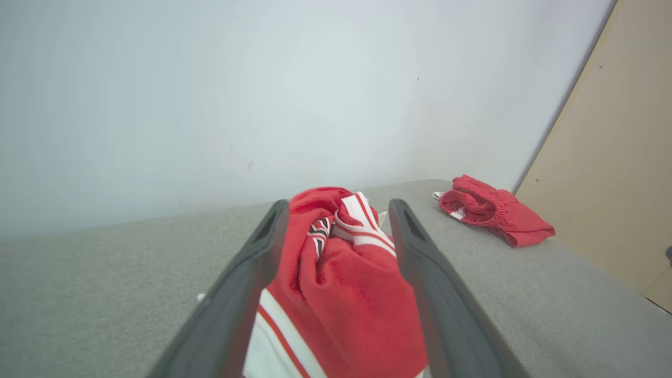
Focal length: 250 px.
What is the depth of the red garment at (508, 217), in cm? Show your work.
True span: about 18.7 cm
Edges: (450, 190), (549, 237)
Span in the image = sqrt((549 - 450)^2 + (237 - 190)^2) = 110 px
Distance = focal length * true span / span in the image = 250 * 18.7 / 110 = 42.5 cm
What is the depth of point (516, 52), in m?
0.711
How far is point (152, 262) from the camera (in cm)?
24.0
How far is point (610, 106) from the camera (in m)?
0.767
